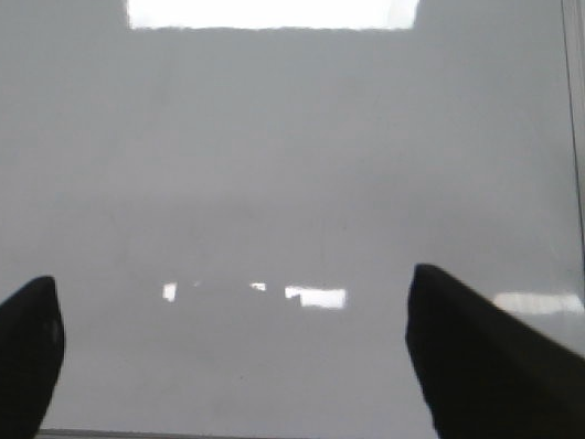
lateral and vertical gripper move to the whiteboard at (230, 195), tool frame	left: 0.1 inches / down: 2.9 inches
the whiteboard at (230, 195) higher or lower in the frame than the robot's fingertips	higher
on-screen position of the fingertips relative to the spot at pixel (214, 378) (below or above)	above
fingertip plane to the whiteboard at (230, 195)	8.8 inches
